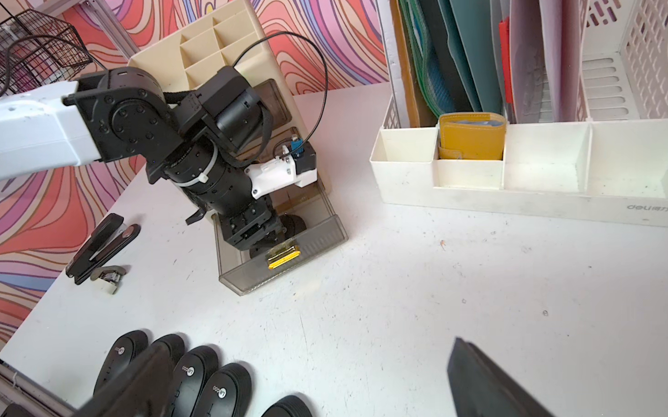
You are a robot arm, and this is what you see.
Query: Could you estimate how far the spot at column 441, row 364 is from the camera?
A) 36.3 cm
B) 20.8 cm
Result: A
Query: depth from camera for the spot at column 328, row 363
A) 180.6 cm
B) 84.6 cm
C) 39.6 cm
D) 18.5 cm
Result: C
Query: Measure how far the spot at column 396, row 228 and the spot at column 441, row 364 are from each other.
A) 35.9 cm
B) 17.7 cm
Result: B
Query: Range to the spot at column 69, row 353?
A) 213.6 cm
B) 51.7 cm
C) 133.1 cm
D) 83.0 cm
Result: B
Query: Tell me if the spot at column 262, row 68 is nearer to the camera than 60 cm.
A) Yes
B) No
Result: A
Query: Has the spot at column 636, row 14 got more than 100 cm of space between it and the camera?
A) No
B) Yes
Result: A
